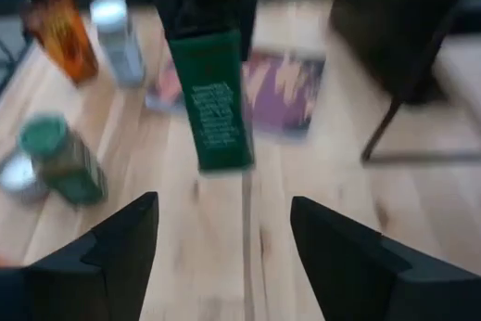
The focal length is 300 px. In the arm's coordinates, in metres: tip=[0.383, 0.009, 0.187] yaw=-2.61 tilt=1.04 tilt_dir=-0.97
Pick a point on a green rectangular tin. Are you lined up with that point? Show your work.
Green rectangular tin: pixel (215, 98)
Spot straight below the gripper: (237, 316)
Gap right in the image ≈ -0.002 m
Gap up in the image ≈ 0.048 m
Image right, in the arm's axes = (cos(yaw), sin(yaw)) = (cos(-2.61), sin(-2.61)) = (-0.862, -0.507)
Image up, in the arm's axes = (-sin(yaw), cos(yaw)) = (0.507, -0.862)
Move = gap right × image right + gap up × image up = -0.002 × (-0.862, -0.507) + 0.048 × (0.507, -0.862) = (0.026, -0.040) m
New position = tip + move = (0.383, 0.009) + (0.026, -0.040) = (0.409, -0.031) m
Distance to move = √(0.026² + (-0.040)²) = 0.048 m
Lined up (within 0.02 m)? 0.048 ≥ 0.02, so no
